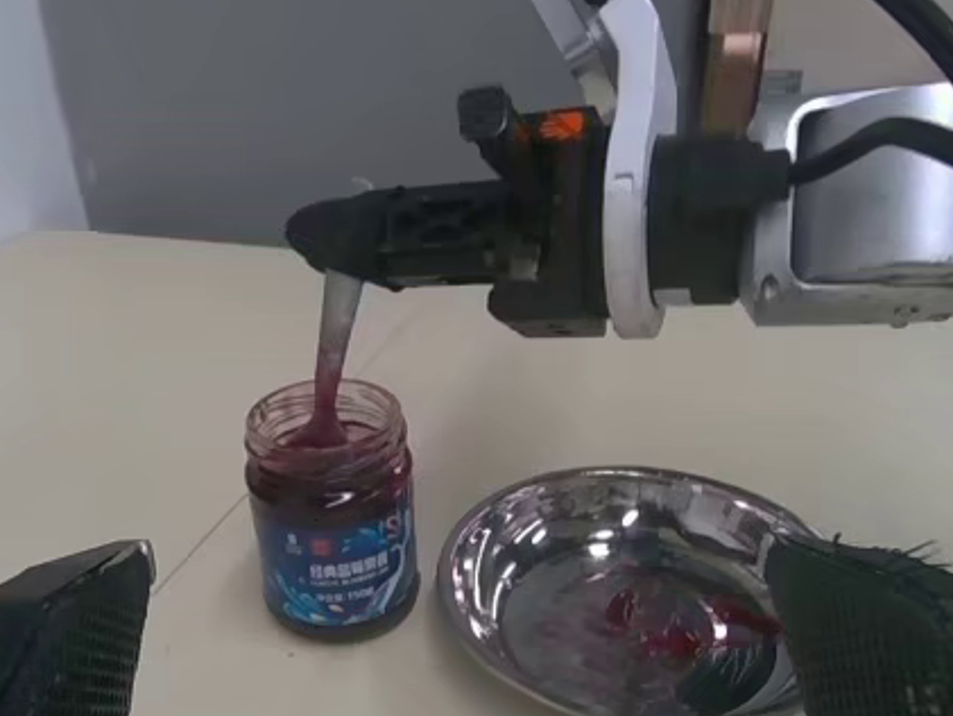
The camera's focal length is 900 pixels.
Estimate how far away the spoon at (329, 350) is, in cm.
29.5
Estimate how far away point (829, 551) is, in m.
0.090
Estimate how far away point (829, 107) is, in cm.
22.4
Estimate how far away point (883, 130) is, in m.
0.205
